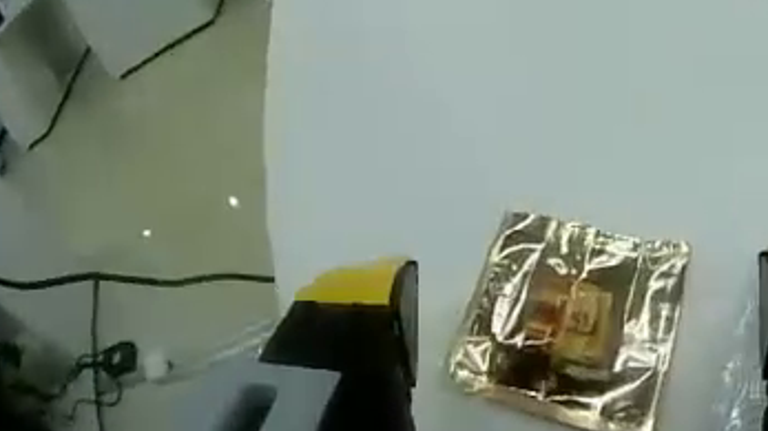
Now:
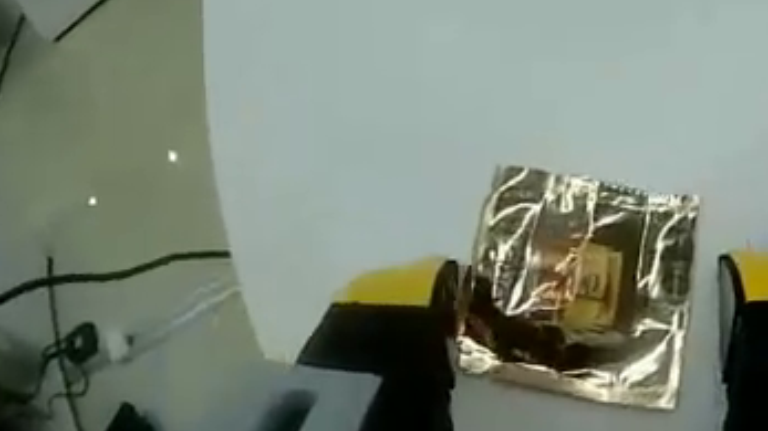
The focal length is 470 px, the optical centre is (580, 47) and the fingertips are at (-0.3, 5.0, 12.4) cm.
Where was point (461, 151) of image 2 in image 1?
[480, 191]
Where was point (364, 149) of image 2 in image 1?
[394, 189]
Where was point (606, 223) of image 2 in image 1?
[600, 265]
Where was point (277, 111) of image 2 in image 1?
[319, 152]
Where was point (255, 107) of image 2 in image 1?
[298, 147]
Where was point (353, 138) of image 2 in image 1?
[385, 179]
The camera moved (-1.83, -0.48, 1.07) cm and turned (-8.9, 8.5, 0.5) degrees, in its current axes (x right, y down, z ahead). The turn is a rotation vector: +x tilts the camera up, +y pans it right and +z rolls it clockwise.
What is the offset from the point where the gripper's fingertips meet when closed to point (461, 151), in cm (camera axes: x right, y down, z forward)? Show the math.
Same point in image 1: (480, 191)
Lens distortion: small
Corrected for the turn = (480, 191) rotated by (8.9, -8.5, -0.5) degrees = (410, 120)
Disparity in x = 410 - 461 = -51 px
Pixels from centre = 410 - 580 = -170 px
Depth = (focal length * move right - pixels from centre * move ahead) / disparity = (470 * (-1.83) - (-170) * 1.07) / (-51) = (-860.1 - (-181.9)) / (-51) = -678.2 / (-51) = 13.3 cm
Right of the camera ≈ -3.5 cm
Down from the camera ≈ 3.1 cm
From the fingertips = (right, down, depth) - fingertips = (-3.5, 3.1, 13.3) - (-0.3, 5.0, 12.4) = (-3.2, -1.9, 0.9) cm
Between the fingers? no
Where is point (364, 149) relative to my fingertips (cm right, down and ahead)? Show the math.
Same point in image 1: (394, 189)
Lens distortion: too large to triangulate
Depth by eye ≈ 13.8 cm
Right of the camera ≈ -7.0 cm
Down from the camera ≈ 3.3 cm
From the fingertips = (right, down, depth) - fingertips = (-7.0, 3.3, 13.8) - (-0.3, 5.0, 12.4) = (-6.7, -1.7, 1.4) cm
Between the fingers? no
